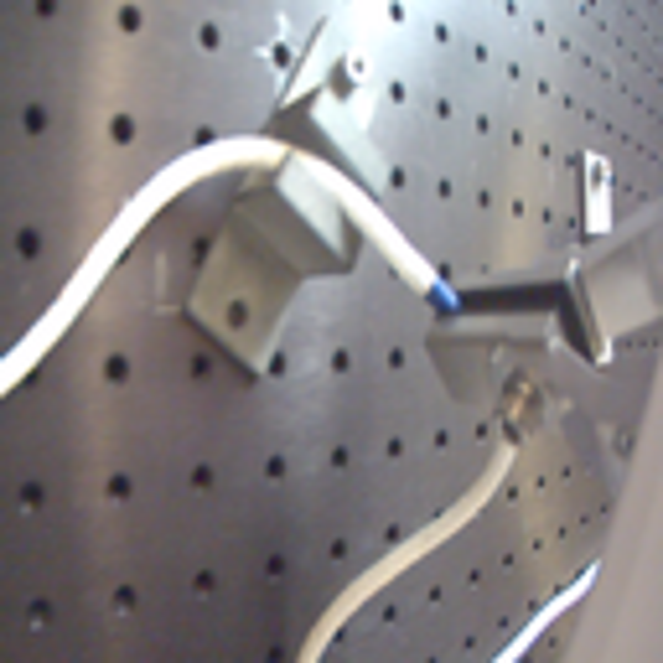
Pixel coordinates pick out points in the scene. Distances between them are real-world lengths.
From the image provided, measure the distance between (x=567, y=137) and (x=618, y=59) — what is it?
0.310ft

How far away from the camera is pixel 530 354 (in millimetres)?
105

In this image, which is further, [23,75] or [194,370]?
[194,370]

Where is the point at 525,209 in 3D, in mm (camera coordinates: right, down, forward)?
(89, -45, 244)

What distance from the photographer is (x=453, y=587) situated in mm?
221

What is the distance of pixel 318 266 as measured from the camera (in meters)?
0.158

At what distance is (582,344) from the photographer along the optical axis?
109 mm

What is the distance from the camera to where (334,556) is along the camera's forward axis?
0.189 meters

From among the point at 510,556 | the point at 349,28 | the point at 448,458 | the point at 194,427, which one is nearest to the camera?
the point at 194,427

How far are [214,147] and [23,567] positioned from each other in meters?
0.099

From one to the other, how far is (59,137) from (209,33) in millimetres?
54

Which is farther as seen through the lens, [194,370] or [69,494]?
[194,370]

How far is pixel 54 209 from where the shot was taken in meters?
0.128

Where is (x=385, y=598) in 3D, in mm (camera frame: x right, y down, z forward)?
(19, 75, 199)

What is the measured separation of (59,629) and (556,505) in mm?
239

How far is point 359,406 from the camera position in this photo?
189 mm

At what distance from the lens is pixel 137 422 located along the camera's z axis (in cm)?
14.3

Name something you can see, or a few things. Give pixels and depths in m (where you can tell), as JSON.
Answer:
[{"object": "metal fixture", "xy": [271, 230], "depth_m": 0.155}, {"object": "cable", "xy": [132, 220]}]
